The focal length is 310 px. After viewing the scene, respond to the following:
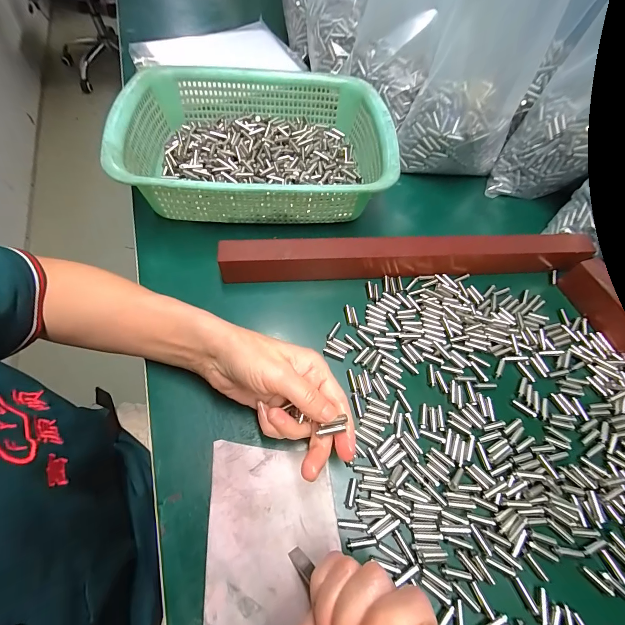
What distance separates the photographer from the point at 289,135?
16.18 inches

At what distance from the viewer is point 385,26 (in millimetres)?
394

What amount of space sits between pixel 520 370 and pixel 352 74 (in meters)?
0.414

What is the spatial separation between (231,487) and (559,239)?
0.407 metres

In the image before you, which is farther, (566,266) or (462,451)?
(566,266)

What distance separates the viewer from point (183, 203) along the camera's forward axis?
0.322m

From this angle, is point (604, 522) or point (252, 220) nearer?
point (604, 522)

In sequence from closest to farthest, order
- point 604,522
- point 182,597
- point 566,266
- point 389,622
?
point 389,622 < point 182,597 < point 604,522 < point 566,266

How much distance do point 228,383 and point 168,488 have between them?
0.294ft

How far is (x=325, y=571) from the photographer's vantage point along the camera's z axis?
174 mm

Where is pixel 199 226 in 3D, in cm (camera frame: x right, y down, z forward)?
(-13.0, -9.9, 35.5)

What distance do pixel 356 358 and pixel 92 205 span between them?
185.4cm

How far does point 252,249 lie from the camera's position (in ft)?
0.993

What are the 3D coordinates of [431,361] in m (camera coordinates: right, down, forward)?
(0.113, 0.047, 0.295)

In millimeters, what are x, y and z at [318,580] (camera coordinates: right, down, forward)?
(3, 149, 172)

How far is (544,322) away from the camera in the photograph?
322 millimetres

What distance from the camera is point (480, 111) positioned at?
372mm

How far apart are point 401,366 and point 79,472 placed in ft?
0.836

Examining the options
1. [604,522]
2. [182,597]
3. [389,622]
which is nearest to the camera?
[389,622]

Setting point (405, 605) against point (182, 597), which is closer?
point (405, 605)

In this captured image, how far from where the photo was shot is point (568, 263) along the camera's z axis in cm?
34.4

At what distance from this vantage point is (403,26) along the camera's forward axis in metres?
0.375

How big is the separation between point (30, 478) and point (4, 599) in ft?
0.155
